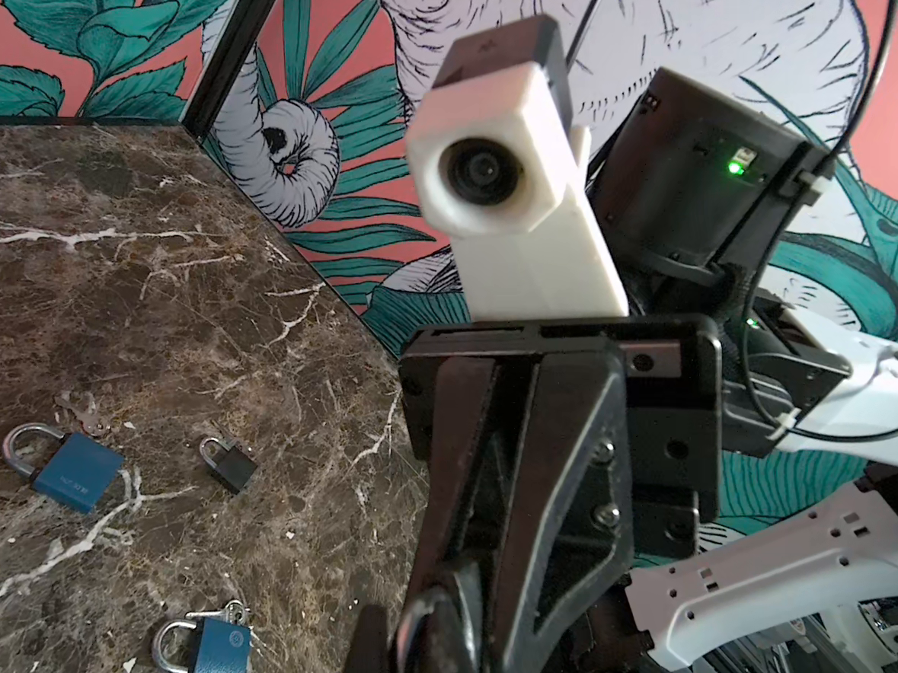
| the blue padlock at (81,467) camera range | 35 centimetres |
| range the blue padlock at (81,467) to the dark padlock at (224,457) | 11 centimetres |
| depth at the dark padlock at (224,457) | 44 centimetres |
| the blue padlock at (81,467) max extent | 8 centimetres |
